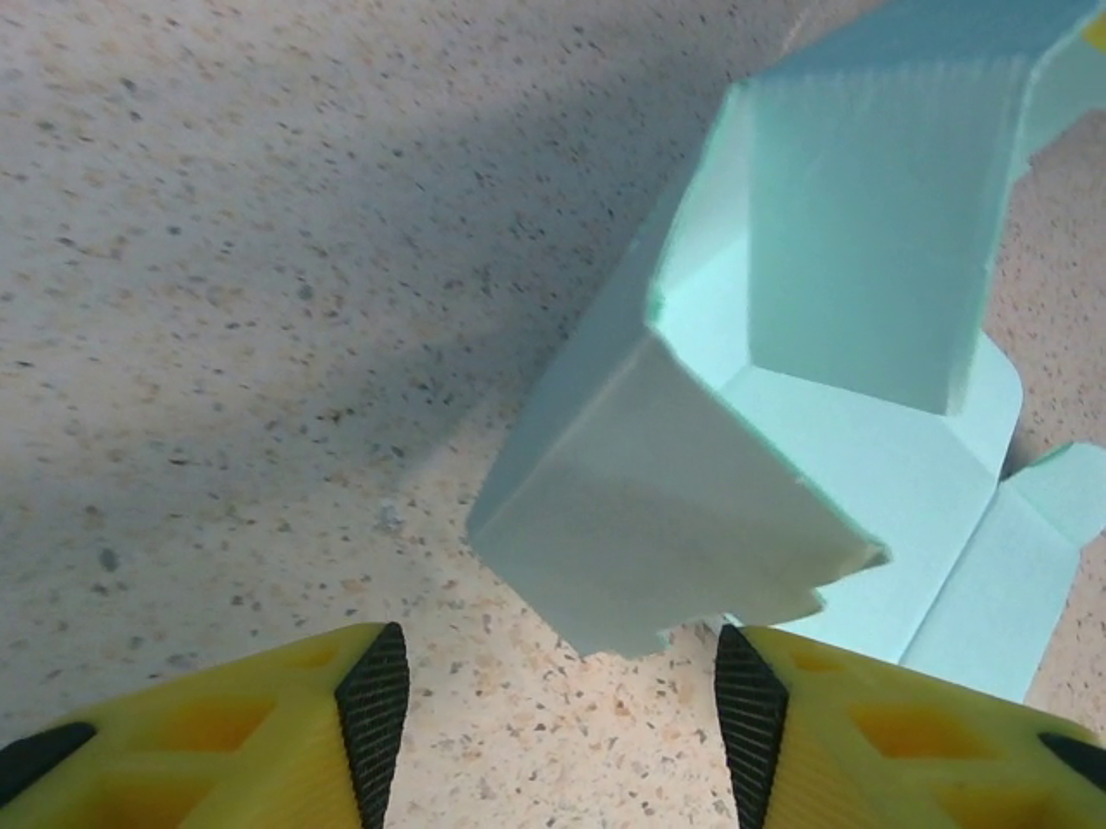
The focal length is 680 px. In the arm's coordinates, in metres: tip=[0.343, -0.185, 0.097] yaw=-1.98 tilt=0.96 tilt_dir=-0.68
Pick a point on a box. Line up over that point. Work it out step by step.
Box: pixel (692, 467)
Where the gripper would land: (439, 689)
Offset right in the image ≈ 0.008 m
Offset up in the image ≈ 0.021 m
Image right, in the arm's axes = (cos(yaw), sin(yaw)) = (cos(-1.98), sin(-1.98)) = (-0.398, -0.917)
Image up, in the arm's axes = (-sin(yaw), cos(yaw)) = (0.917, -0.398)
Move = offset right × image right + offset up × image up = 0.008 × (-0.398, -0.917) + 0.021 × (0.917, -0.398) = (0.016, -0.016) m
Goal = tip + move = (0.343, -0.185) + (0.016, -0.016) = (0.359, -0.201) m
Distance to move = √(0.016² + (-0.016)²) = 0.023 m
Lined up to begin with (within 0.02 m)? 0.023 ≥ 0.02, so no
